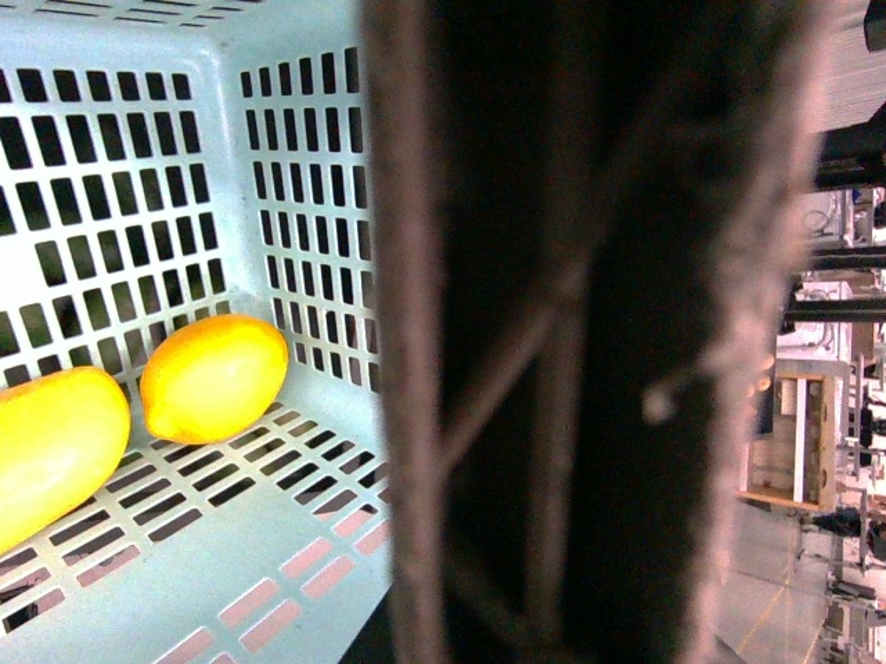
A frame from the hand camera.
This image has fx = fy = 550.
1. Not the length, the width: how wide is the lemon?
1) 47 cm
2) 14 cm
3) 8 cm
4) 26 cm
3
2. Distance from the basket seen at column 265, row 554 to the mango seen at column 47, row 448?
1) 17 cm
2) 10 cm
2
